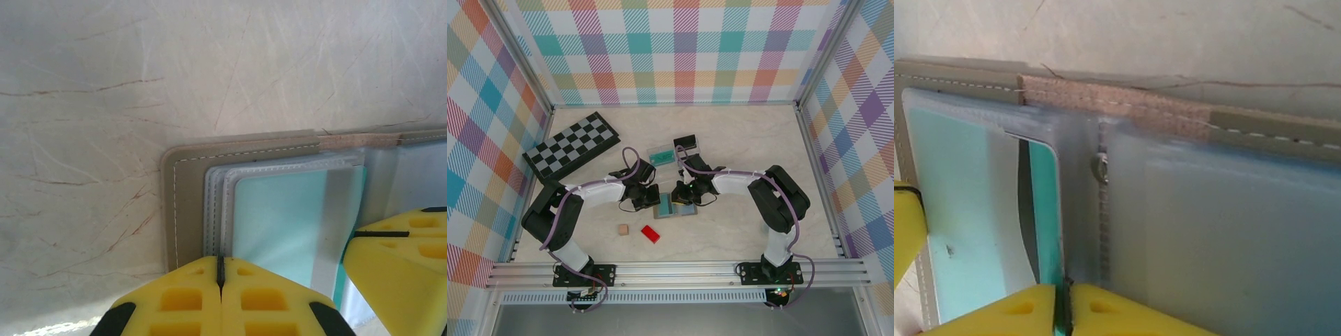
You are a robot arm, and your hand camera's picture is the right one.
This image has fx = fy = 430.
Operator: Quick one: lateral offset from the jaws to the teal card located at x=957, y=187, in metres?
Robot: 0.027 metres left
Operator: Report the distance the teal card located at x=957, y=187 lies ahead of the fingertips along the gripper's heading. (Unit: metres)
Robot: 0.027 metres
